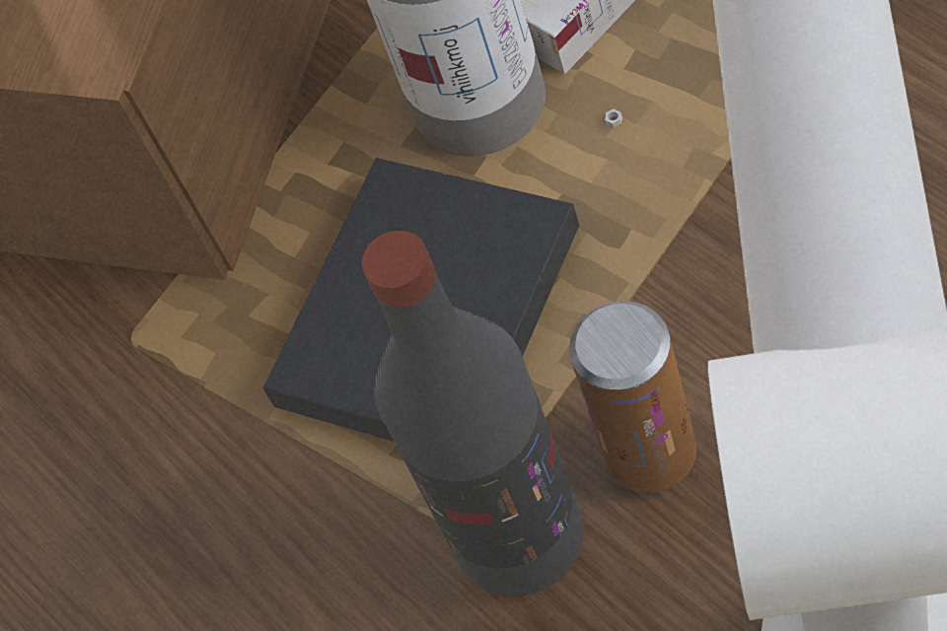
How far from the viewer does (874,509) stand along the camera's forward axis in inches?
23.70

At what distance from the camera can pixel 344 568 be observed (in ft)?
3.870

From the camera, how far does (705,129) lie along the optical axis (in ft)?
4.198

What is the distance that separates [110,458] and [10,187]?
179mm

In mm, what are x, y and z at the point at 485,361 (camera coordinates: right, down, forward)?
(6, 22, 976)

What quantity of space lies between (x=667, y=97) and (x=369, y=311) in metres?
0.240

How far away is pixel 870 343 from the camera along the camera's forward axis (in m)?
0.630

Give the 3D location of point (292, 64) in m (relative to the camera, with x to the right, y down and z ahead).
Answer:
(-0.119, -0.166, 1.348)

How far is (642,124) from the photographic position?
1.291 meters

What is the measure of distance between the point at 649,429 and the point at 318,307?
0.811 feet

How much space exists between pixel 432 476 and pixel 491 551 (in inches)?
3.52

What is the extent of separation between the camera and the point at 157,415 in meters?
1.258

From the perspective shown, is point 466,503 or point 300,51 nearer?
point 466,503

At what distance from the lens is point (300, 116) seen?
1353 mm

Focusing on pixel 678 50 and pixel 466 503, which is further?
pixel 678 50

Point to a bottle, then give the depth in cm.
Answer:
(471,428), 98.4 cm

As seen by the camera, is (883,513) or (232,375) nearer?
(883,513)

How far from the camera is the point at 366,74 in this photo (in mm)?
1357
